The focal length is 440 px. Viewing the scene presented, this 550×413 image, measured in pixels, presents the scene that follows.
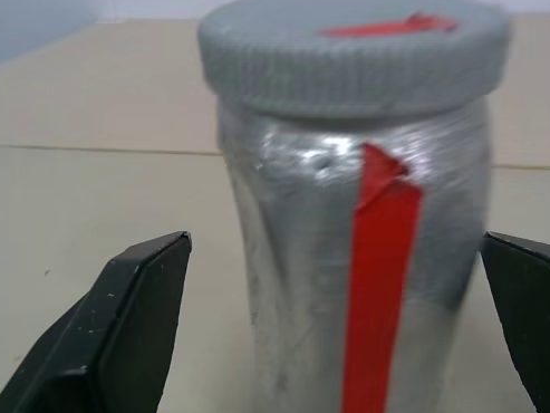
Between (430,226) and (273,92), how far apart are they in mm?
34

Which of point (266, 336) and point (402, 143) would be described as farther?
point (266, 336)

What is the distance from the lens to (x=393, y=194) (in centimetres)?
6.2

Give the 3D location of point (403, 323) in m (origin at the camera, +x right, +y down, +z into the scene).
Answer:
(0.024, 0.022, 0.079)

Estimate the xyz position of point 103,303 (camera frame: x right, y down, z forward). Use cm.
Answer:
(-2.6, 1.5, 6.7)

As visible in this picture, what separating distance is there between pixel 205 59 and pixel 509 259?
6.7 centimetres

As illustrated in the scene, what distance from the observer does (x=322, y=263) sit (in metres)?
0.070

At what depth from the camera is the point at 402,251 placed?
0.065m

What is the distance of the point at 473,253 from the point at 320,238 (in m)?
0.036

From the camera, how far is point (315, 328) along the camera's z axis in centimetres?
7.9

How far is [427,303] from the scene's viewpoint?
81 millimetres

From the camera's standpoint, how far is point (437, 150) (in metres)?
0.070

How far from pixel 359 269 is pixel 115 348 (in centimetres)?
3.8

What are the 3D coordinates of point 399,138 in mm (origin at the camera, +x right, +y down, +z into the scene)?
(18, -10, 64)

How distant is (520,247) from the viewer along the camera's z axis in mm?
82

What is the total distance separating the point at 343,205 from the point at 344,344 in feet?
0.092

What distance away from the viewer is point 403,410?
0.094 m

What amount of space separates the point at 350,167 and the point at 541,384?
0.051 meters

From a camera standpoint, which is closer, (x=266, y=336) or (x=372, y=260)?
(x=372, y=260)

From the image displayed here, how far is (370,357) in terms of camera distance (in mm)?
75
